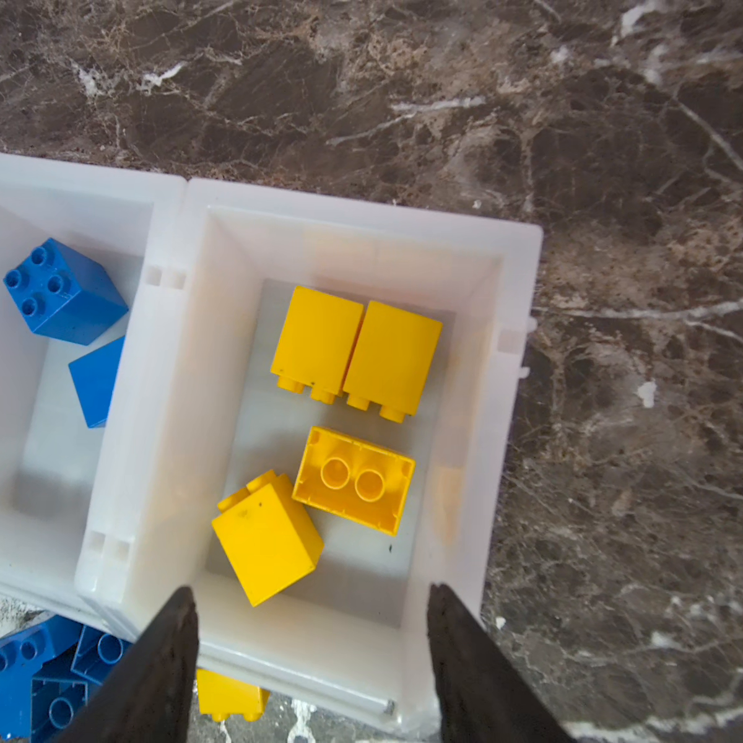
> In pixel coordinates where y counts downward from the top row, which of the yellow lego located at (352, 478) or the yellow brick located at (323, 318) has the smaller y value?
the yellow brick
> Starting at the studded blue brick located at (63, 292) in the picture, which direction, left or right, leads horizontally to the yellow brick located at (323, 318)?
right
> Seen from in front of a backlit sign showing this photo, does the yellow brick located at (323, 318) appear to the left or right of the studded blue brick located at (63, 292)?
right
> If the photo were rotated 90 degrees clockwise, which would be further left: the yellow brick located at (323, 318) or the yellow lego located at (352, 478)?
the yellow lego
